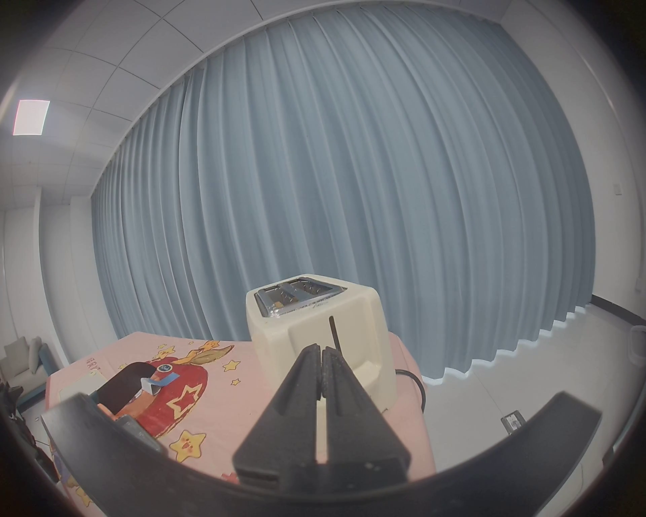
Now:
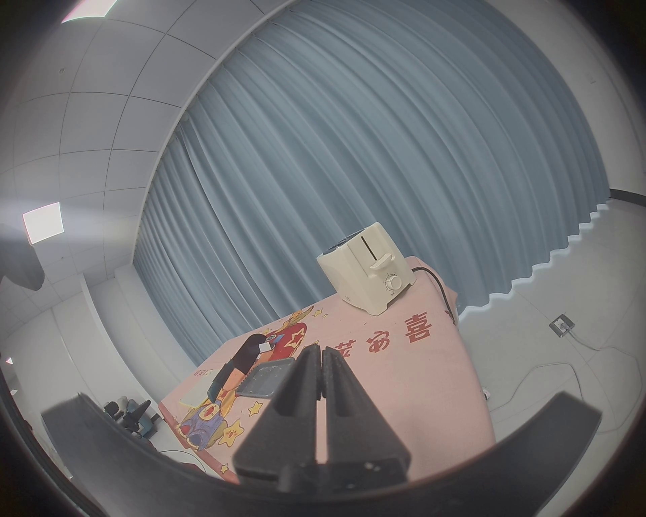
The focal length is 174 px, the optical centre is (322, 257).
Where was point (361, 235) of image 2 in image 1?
[333, 313]
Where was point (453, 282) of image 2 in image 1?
[413, 347]
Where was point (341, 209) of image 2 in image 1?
[318, 226]
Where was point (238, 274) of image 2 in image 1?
[178, 257]
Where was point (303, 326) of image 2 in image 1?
[203, 380]
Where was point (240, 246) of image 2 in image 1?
[190, 226]
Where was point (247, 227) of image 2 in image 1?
[205, 207]
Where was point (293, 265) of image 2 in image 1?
[240, 271]
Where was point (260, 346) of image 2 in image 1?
[143, 382]
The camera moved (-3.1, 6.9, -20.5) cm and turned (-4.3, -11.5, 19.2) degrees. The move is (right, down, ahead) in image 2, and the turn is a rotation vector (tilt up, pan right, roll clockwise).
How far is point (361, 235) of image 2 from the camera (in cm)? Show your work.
Same point in image 1: (333, 313)
Lens distortion: small
With the camera's turn undone = (333, 313) rotated by (4.3, 11.5, -19.2) degrees = (384, 288)
Parallax in y = 288 - 235 = 53 px
Pixels from centre = 288 - 257 = 31 px
Depth = (focal length · move down - pixels from centre · move ahead) / parallax = (174 · 6.9 - 31 · (-20.5)) / 53 = (1200.6 - (-635.5)) / 53 = 1836.1 / 53 = 34.6 cm
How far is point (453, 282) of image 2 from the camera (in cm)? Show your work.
Same point in image 1: (413, 347)
Lens distortion: too large to triangulate
Estimated depth ≈ 96.1 cm
